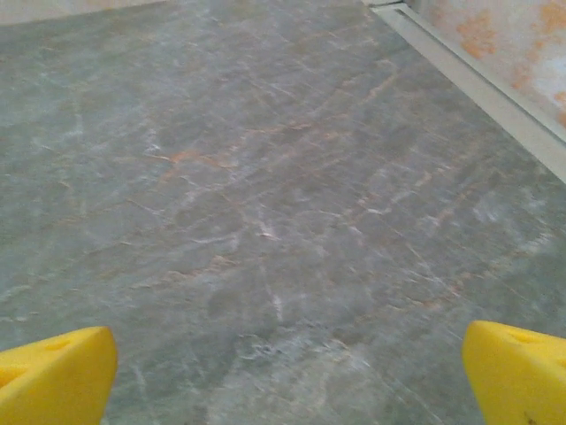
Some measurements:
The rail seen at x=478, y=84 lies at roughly 291 mm from the camera.
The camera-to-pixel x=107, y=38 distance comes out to 327 mm.
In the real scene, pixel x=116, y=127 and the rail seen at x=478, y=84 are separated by 290 mm, point to point.
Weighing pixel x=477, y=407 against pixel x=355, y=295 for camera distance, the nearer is pixel x=477, y=407.
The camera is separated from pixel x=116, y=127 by 239 mm.
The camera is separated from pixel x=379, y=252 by 172 mm.
